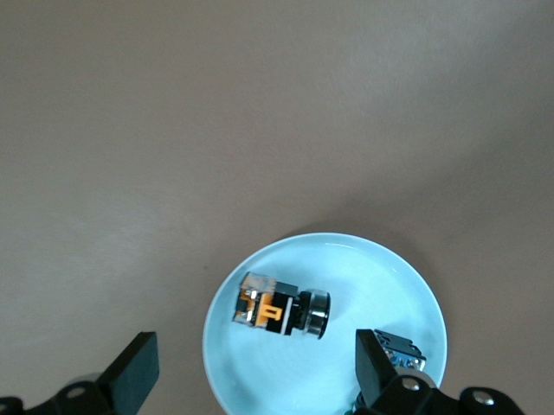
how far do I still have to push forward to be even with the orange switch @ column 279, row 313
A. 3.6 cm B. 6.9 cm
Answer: B.
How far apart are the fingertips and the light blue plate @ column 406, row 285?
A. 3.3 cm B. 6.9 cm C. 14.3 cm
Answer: C.
